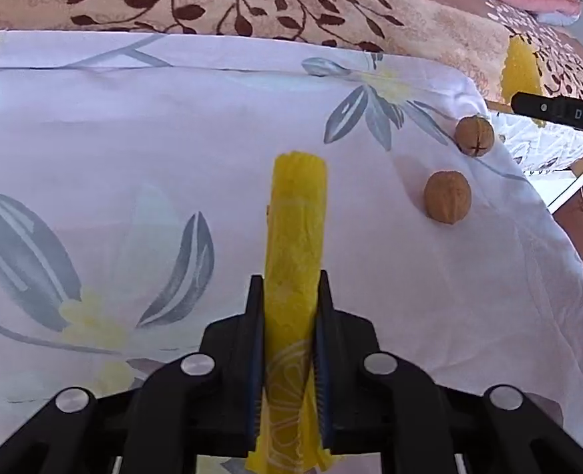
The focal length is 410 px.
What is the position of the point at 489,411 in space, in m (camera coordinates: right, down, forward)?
(0.038, 0.035, 0.068)

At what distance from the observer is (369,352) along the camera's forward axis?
9.1cm

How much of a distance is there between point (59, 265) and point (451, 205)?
23.5 centimetres

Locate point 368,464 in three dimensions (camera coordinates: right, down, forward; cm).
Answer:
(3.6, 10.9, 17.2)

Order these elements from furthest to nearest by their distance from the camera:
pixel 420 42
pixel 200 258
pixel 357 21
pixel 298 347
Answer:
pixel 420 42 > pixel 357 21 > pixel 200 258 > pixel 298 347

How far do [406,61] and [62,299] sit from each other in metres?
0.346

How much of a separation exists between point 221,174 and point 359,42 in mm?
224

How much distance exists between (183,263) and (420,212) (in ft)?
0.525

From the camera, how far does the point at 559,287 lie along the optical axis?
26.9 centimetres

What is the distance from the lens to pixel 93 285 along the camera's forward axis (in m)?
0.174

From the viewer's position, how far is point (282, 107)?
0.891 ft

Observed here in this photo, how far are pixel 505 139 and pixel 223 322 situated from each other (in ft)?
2.038

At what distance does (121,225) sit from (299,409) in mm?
132

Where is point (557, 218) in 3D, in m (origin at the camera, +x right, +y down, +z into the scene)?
(0.940, -0.036, 1.240)

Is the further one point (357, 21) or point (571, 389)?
point (357, 21)

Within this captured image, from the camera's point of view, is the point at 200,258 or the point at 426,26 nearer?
the point at 200,258

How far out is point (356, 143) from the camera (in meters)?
0.283

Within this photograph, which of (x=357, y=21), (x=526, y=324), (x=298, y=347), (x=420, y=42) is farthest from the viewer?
(x=420, y=42)

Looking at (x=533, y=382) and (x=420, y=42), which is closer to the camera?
(x=533, y=382)

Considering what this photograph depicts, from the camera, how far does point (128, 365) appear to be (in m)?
0.162

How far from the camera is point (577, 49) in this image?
0.735m

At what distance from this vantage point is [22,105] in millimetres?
200

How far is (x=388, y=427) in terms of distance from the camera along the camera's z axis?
7.2 cm
